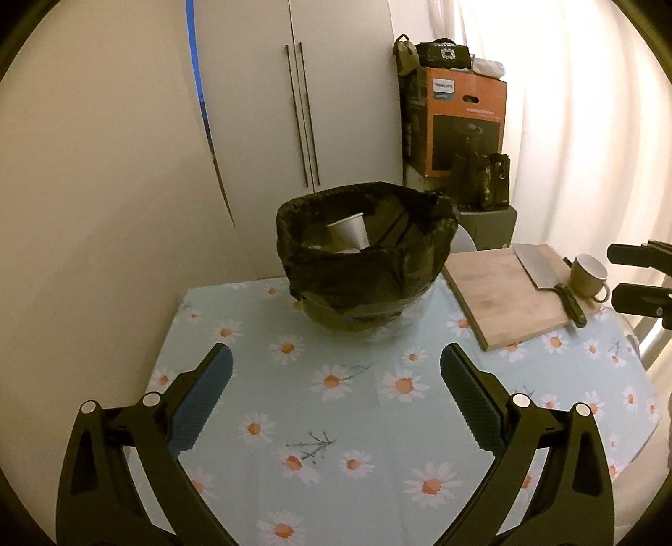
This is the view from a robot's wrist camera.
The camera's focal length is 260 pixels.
- depth check: the trash bin @ (365, 306) beyond the rectangular wooden cutting board @ (504, 289)?
- No
- Is the surface at (528, 140) nearer to the point the photo was taken from than the smooth pale-blue tablecloth @ (336, 420)?
- No
- How far is the surface at (407, 82) from where the picture was taken? Reply in plain English.
- About 98.4 cm.
- If you measured straight from the smooth pale-blue tablecloth @ (336, 420) to the surface at (348, 157) with a ruler, what would you get? Reply in plain English.
- ~124.5 cm
- depth from camera for the white cabinet @ (336, 105)
Reply in plain English.
- 107.9 cm.
